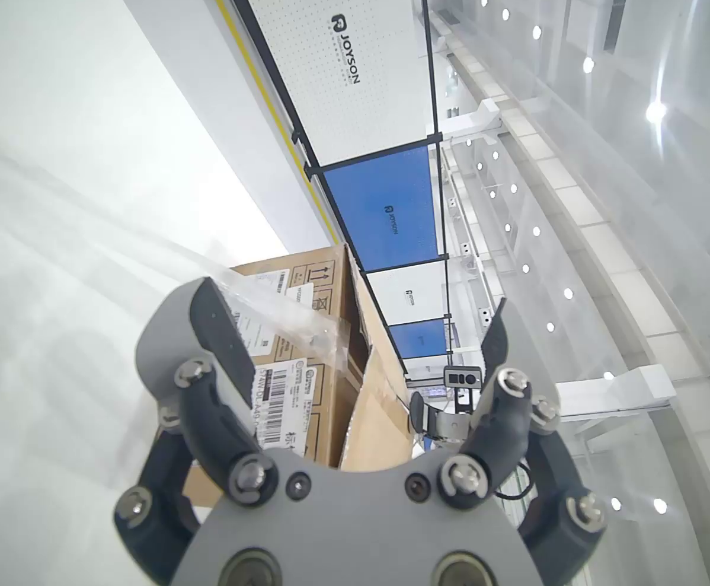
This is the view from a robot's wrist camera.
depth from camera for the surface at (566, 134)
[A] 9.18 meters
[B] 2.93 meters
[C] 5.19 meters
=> A
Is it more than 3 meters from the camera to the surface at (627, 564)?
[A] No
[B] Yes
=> B
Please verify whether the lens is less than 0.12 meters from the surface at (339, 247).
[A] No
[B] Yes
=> A
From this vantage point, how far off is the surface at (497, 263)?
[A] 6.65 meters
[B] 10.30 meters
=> B
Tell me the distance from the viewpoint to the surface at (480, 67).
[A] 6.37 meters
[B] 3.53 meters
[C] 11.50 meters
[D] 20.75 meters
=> C
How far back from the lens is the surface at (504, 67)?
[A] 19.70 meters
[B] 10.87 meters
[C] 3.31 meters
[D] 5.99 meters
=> B
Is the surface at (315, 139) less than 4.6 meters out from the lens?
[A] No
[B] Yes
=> B
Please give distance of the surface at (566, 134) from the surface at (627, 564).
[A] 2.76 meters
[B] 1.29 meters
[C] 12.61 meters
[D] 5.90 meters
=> C
